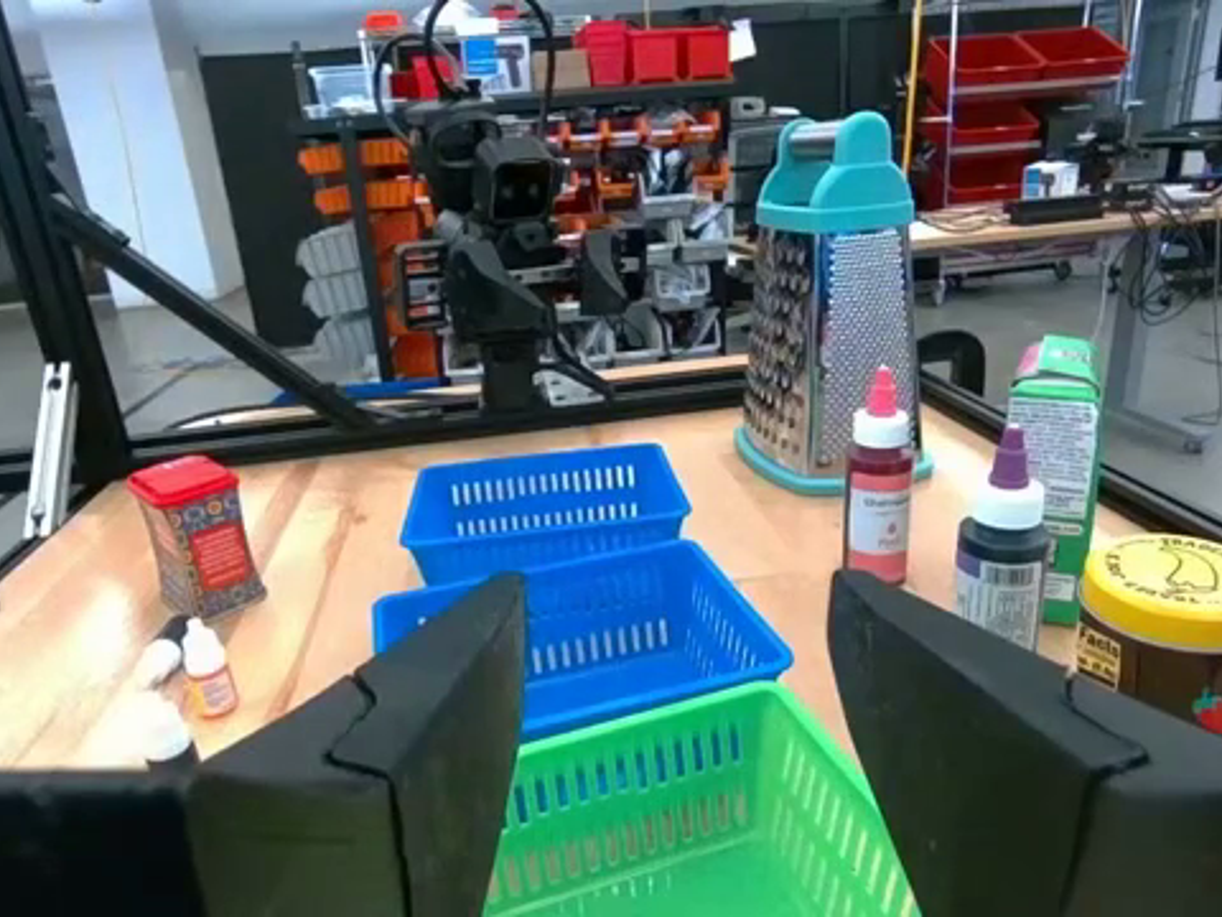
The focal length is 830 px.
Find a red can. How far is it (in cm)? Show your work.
Location: (187, 492)
Opposite edges: (175, 459), (222, 613)
Size in pixels = sqrt((222 - 175)**2 + (613 - 459)**2) = 161 px
True size ~ 9.3 cm
Distance from the camera = focal length * true size / size in pixels = 830 * 9.3 / 161 = 47.9 cm
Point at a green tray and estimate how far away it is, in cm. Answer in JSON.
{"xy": [688, 811], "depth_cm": 28.6}
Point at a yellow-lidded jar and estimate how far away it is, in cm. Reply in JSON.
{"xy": [1182, 597], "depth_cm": 23.0}
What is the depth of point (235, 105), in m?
3.657
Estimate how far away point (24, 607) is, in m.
0.511
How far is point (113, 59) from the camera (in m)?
4.216
